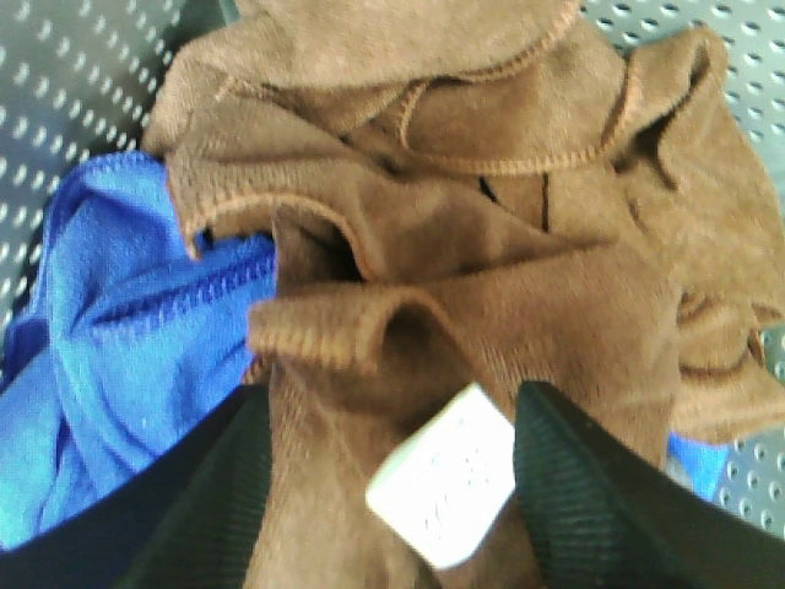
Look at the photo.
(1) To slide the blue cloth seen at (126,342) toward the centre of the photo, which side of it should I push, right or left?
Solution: Left
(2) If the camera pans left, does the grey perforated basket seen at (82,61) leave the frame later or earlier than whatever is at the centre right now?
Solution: Later
